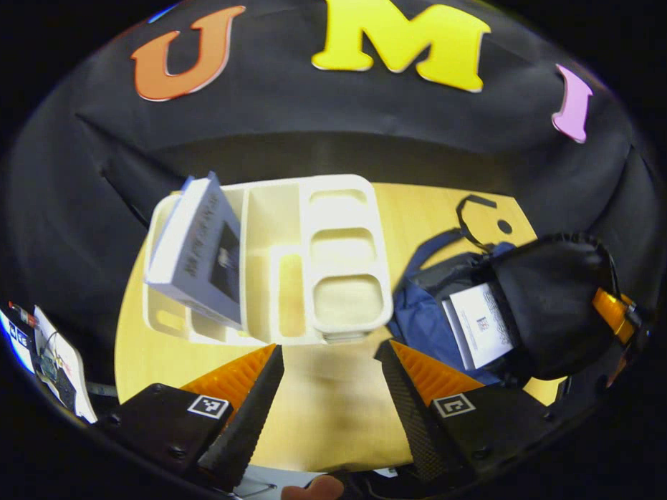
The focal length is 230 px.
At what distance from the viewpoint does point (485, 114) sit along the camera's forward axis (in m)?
0.330

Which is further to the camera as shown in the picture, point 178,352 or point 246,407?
point 178,352

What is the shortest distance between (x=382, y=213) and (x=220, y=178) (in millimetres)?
420

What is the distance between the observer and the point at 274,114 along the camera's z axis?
0.363 m

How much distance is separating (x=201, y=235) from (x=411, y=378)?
225 millimetres

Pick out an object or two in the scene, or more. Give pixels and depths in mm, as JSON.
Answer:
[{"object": "white book", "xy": [481, 326], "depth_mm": 302}]

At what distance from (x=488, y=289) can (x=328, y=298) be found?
30.6 centimetres

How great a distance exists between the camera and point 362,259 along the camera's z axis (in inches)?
10.12

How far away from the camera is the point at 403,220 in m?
0.489

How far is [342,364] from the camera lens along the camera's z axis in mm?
314

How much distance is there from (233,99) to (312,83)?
16.0 cm

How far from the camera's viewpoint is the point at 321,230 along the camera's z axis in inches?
10.44

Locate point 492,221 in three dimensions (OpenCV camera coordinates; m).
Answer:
(0.415, -0.086, 0.486)

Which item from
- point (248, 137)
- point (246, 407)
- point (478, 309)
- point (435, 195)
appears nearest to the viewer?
point (246, 407)

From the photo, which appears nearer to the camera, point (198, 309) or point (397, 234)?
point (198, 309)

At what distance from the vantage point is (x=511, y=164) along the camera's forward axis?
1.406 ft

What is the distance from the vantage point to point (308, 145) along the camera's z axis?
439 millimetres

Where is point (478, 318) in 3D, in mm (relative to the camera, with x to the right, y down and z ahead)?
(245, 130, 310)
